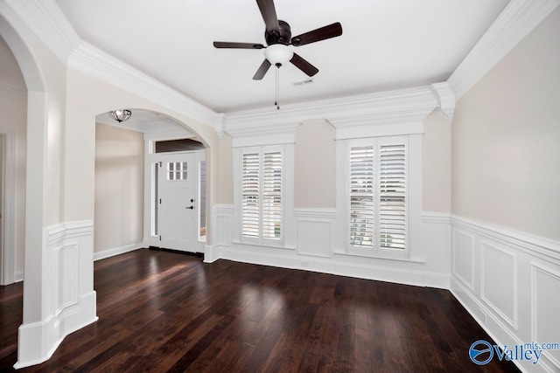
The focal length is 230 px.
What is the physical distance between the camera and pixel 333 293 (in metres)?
2.96

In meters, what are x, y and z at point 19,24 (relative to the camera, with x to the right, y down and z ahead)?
(-1.75, -1.09, 1.53)

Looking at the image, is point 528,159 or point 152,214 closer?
point 528,159

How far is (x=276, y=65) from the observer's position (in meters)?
1.90

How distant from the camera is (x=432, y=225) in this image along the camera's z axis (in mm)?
3152

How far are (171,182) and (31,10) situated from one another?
3492mm

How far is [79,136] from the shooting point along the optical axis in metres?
2.20

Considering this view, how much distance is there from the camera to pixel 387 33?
2027 millimetres

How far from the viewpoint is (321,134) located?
3670 mm

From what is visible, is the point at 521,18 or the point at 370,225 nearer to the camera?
the point at 521,18

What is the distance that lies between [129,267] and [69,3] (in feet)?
11.6

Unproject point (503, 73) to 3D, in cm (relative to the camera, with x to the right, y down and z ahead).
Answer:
(192, -97, 196)

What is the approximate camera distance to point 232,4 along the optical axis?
171 centimetres

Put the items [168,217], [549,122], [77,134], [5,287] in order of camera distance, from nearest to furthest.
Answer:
[549,122]
[77,134]
[5,287]
[168,217]

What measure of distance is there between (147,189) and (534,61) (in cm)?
585

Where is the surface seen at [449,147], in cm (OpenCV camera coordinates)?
(229, -53, 308)

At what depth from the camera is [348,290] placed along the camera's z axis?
3.03 metres

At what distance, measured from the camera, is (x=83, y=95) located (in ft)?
7.33

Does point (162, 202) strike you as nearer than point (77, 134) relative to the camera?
No

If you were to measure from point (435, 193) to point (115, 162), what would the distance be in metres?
5.60

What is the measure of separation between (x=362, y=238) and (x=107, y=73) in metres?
3.79

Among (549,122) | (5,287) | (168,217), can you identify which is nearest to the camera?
(549,122)

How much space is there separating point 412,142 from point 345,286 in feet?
7.31
